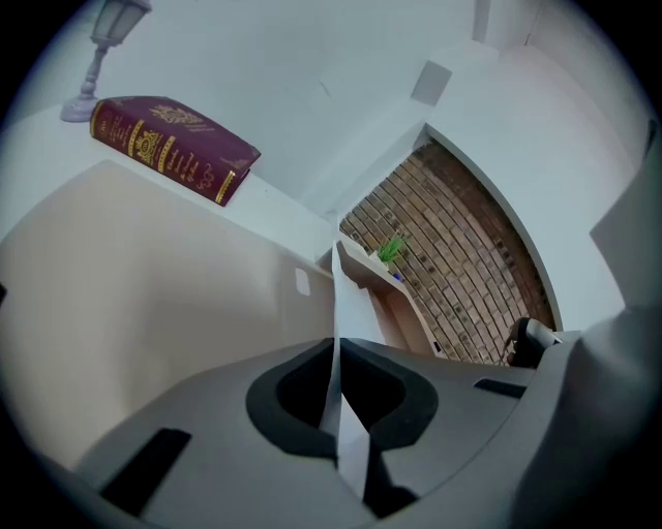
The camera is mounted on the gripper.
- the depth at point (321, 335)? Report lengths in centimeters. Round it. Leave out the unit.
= 15
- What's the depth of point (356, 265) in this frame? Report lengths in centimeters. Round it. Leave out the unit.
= 21
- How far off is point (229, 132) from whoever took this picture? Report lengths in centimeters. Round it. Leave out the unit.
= 18
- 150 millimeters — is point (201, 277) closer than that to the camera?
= Yes.
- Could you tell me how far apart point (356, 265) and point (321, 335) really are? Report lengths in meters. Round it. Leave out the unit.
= 0.10
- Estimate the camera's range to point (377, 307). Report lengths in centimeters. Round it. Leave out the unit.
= 27
